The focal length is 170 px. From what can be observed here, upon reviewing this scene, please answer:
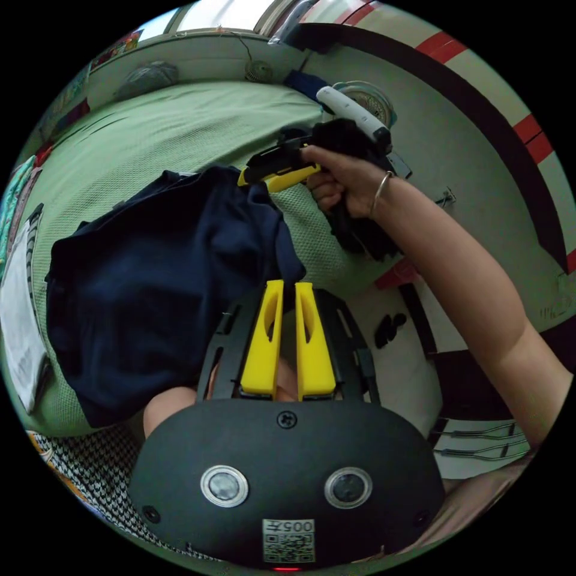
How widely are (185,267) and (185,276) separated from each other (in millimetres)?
15

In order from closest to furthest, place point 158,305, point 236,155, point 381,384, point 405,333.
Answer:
point 158,305 → point 236,155 → point 381,384 → point 405,333

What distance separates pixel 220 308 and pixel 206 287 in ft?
0.112

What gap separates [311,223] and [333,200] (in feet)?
0.377

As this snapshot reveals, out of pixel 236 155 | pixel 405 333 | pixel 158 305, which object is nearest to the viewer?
pixel 158 305

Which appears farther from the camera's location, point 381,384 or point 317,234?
point 381,384

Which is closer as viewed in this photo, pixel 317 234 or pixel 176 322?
pixel 176 322

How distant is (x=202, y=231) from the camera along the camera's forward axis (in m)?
0.225

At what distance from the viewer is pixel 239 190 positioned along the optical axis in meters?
0.255

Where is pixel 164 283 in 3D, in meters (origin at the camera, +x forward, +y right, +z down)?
(0.188, -0.171, -0.012)

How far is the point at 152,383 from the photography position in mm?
163

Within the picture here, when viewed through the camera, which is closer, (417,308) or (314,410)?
(314,410)

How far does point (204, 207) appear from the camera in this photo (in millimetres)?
232

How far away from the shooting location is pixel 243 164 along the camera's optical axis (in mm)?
301

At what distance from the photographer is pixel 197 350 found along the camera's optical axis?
0.201m

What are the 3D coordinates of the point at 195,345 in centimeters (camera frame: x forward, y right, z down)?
(20.1, -12.9, 7.2)

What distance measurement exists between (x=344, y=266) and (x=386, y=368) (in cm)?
102.2

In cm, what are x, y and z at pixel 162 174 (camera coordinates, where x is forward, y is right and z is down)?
(19.7, -22.5, -20.5)

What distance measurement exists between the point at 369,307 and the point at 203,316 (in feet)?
3.443

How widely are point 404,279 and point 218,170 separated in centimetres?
105.7

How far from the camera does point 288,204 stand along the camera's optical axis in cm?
31.9

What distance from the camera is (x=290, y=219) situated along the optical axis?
1.009 feet

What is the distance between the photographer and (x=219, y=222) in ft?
0.783
